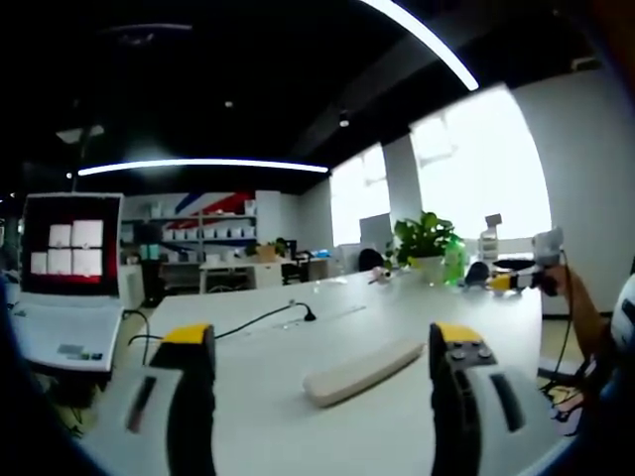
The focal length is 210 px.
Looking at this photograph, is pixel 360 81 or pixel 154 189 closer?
pixel 360 81

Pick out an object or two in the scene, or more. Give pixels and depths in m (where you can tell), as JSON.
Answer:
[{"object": "green bottle", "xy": [454, 260], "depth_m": 0.797}, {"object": "black cable", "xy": [253, 322]}, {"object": "white bench", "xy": [298, 416]}, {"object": "potted plant", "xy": [425, 243], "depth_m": 0.924}, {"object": "long pale cutlery case", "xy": [362, 372], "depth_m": 0.262}, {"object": "laptop", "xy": [69, 288]}]

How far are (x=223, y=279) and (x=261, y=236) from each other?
1.48 m

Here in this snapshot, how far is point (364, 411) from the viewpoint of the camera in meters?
0.20

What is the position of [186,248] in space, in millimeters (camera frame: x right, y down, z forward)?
(-3254, 298, 4172)

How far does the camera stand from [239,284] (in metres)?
4.26

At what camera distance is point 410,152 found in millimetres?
2760

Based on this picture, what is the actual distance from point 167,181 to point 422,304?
228.92 inches

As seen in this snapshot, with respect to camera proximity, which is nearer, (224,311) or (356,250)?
(224,311)

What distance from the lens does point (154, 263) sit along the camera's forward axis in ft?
9.58

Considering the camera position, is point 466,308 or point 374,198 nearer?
point 466,308

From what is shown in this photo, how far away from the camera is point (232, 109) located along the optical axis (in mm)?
2368

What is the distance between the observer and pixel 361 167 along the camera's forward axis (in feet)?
12.72

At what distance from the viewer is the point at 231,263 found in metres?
2.85

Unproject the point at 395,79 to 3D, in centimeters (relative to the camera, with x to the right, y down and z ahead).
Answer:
(85.9, -183.9, 181.9)

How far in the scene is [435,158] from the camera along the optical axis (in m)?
2.44

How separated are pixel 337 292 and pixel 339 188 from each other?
148.17 inches

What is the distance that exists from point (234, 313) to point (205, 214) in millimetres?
4730
